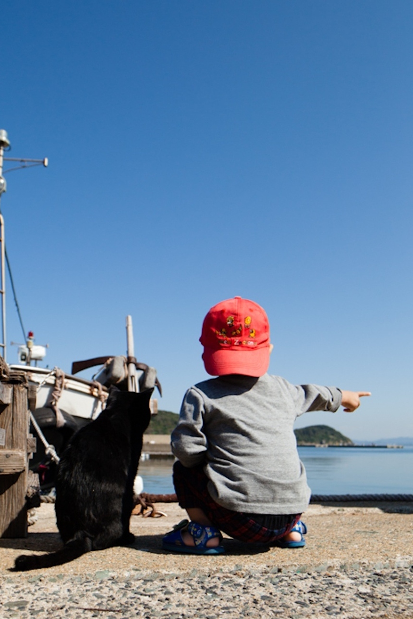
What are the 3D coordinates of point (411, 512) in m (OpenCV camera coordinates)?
(1.77, 1.75, 4.57)

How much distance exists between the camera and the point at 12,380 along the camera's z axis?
135 inches

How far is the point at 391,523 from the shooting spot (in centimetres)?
382

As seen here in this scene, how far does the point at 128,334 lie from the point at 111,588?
6422 millimetres

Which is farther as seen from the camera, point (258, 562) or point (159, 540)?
point (159, 540)

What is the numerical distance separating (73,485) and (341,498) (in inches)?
150

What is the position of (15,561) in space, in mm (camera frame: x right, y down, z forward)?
(-806, 1060, 2195)

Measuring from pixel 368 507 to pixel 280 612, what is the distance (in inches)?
152

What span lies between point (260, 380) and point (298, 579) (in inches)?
38.9

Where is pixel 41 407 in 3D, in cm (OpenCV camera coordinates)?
(-273, 162, 865)

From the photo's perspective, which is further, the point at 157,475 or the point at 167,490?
the point at 157,475

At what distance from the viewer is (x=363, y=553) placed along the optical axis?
2530 millimetres

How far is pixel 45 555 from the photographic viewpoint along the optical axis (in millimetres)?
2250

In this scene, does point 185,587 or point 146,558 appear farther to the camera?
point 146,558

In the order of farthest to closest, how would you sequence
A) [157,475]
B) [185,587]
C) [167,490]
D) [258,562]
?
[157,475] → [167,490] → [258,562] → [185,587]

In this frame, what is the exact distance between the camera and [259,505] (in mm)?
2454

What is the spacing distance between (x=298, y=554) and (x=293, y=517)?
168 millimetres

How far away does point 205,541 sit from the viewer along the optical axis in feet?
8.40

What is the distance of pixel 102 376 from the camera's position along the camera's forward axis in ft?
30.8

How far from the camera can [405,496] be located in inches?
216

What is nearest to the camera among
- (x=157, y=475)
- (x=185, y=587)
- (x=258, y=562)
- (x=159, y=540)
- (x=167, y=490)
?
(x=185, y=587)

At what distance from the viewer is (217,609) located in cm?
167

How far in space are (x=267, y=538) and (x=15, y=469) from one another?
164cm
